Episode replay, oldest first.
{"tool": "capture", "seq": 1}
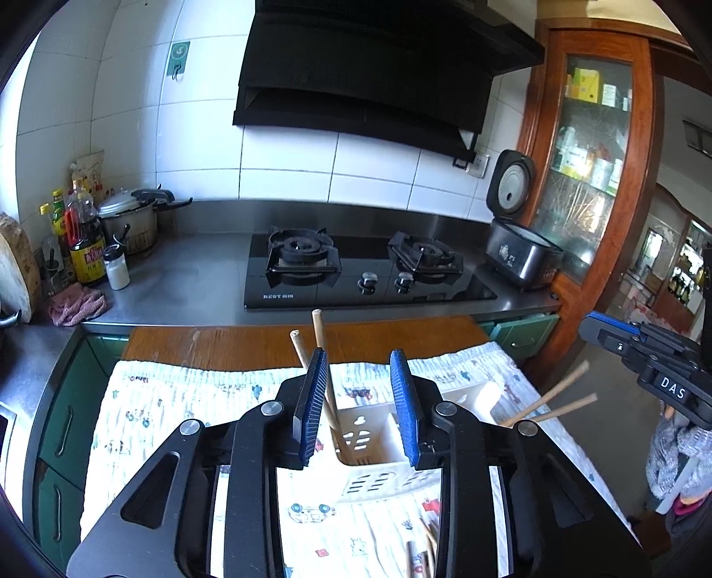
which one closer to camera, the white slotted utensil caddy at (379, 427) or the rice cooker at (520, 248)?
the white slotted utensil caddy
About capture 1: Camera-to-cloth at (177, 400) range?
about 32.5 centimetres
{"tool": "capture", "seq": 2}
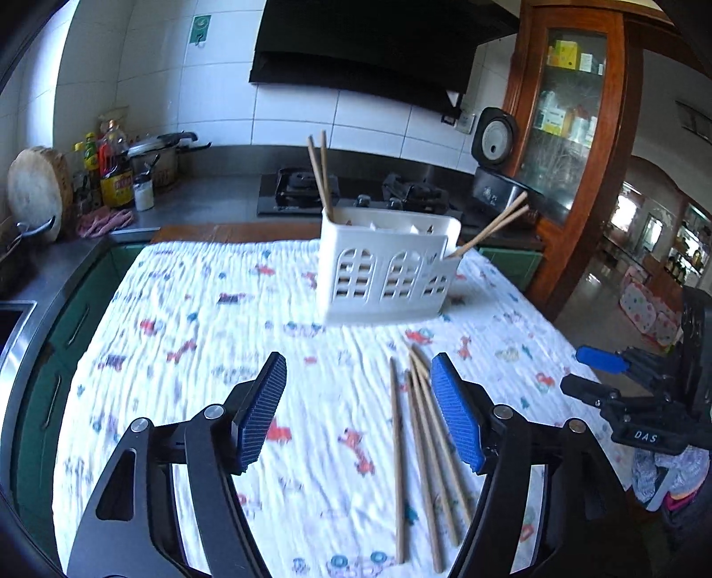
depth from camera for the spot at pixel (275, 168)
about 101.5 centimetres
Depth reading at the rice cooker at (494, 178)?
about 96.6 centimetres
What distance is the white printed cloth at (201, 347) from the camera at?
about 29.3 centimetres
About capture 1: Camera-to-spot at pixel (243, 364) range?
about 42.4 centimetres
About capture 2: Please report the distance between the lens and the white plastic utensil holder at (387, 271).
about 33.6 centimetres
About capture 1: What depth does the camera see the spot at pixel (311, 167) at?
about 89.8 centimetres
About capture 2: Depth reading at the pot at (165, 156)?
about 69.6 centimetres
